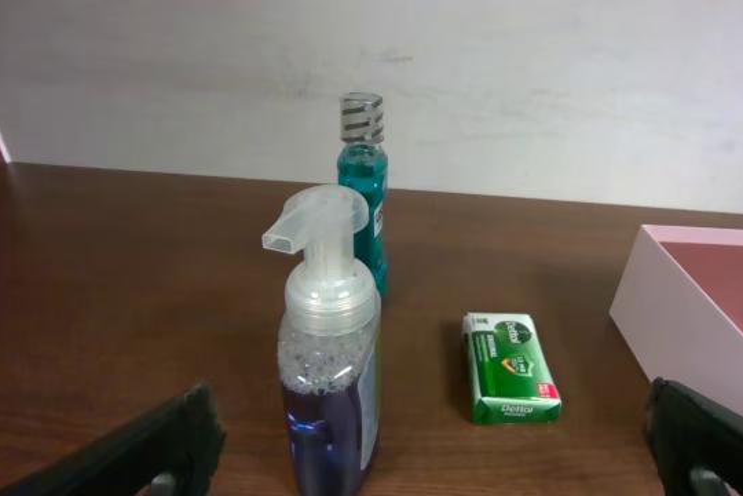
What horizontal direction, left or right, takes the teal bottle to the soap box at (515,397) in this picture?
Right
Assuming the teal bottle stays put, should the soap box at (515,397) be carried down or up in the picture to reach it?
Up
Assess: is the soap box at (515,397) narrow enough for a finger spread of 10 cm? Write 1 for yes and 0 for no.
1
